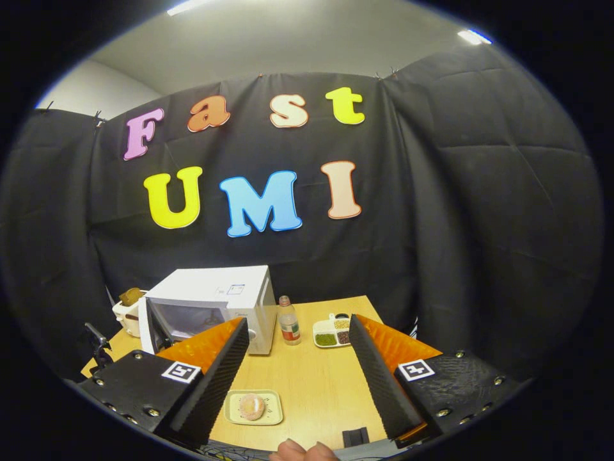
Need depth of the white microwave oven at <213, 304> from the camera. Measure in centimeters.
The camera is 50.2 cm from the white microwave oven at <213, 304>.
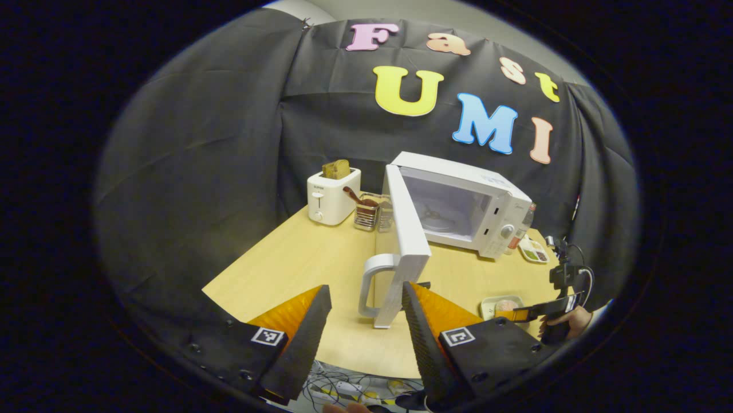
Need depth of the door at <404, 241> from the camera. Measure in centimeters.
The camera is 20.8 cm from the door at <404, 241>.
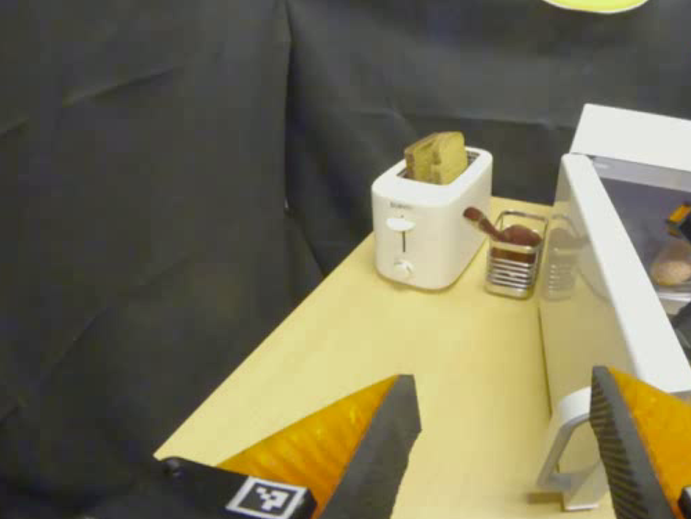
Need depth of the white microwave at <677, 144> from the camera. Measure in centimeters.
The camera is 48.4 cm from the white microwave at <677, 144>.
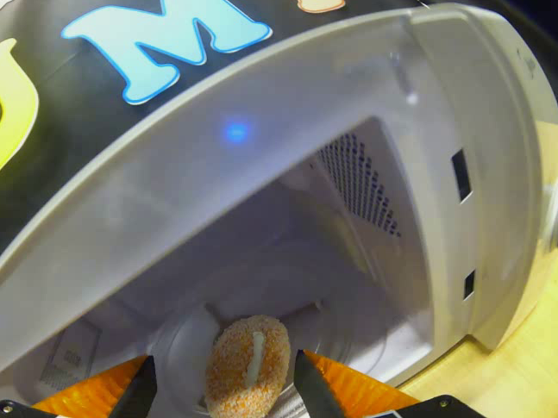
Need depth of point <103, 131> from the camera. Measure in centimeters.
The camera is 34.4 cm from point <103, 131>.
